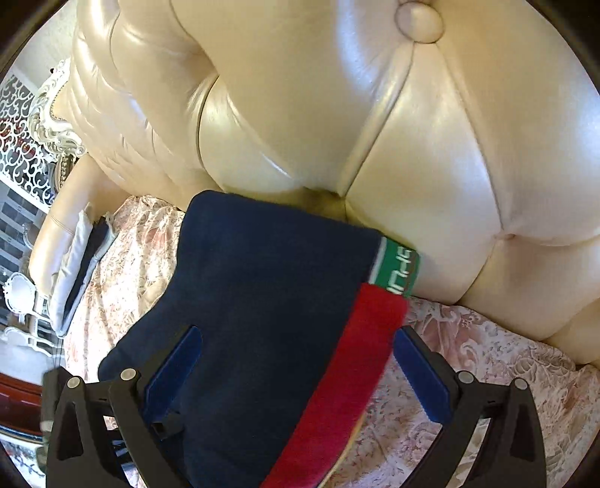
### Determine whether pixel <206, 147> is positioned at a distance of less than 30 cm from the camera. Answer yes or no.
Yes.

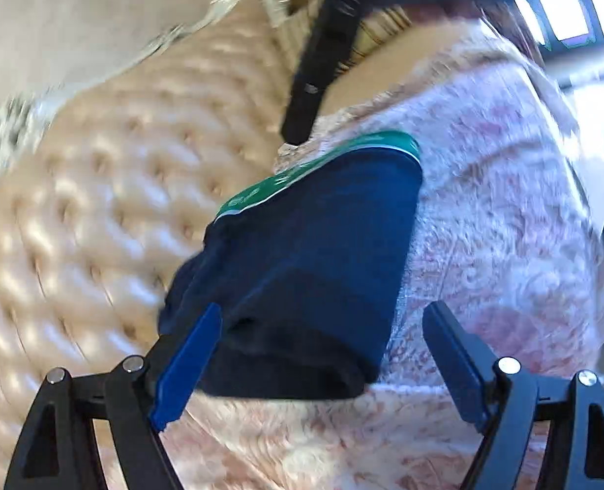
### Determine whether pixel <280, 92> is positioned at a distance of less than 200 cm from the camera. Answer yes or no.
Yes.

